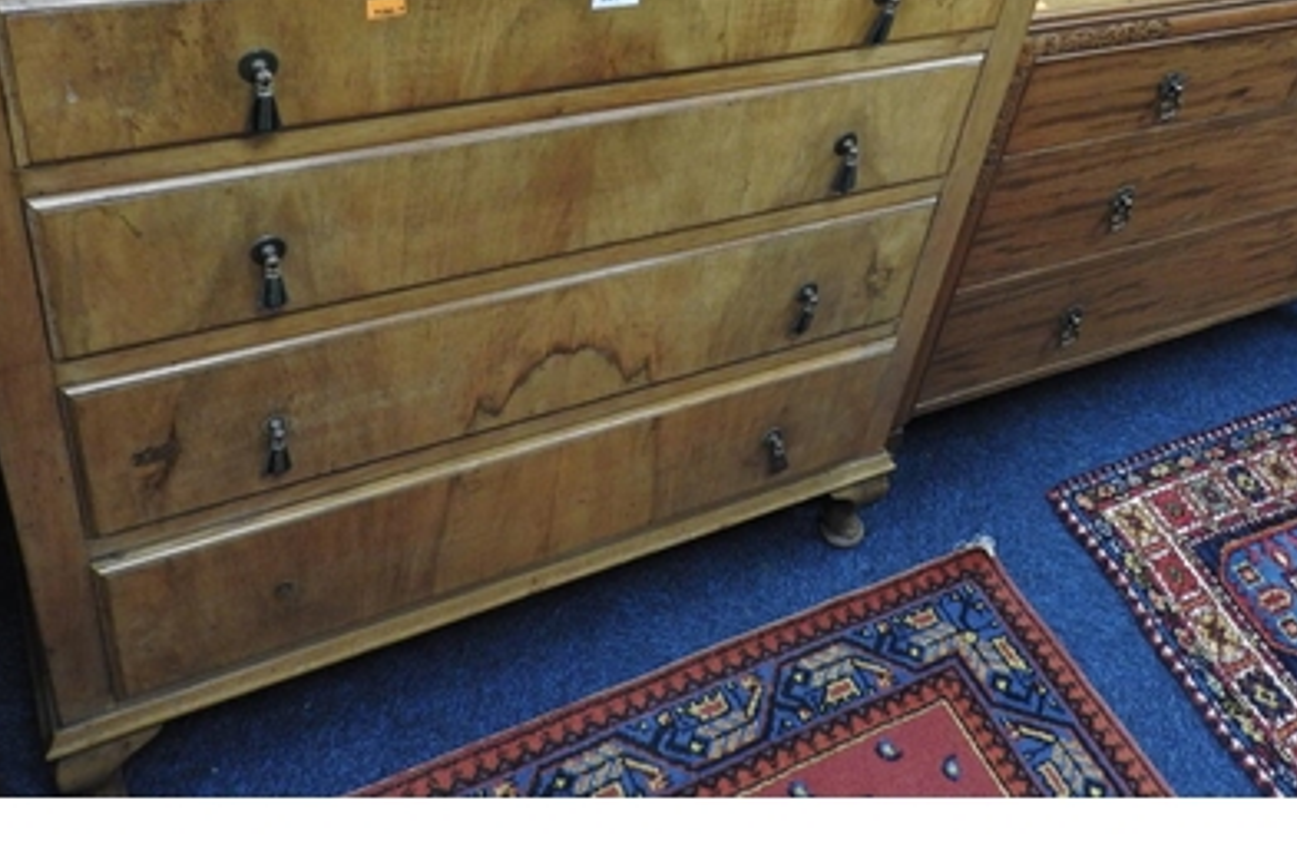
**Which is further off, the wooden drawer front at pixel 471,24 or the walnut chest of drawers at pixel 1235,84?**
walnut chest of drawers

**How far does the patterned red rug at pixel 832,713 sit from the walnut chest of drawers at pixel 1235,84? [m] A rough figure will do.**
0.8

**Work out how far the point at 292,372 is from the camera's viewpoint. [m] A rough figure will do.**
1.5

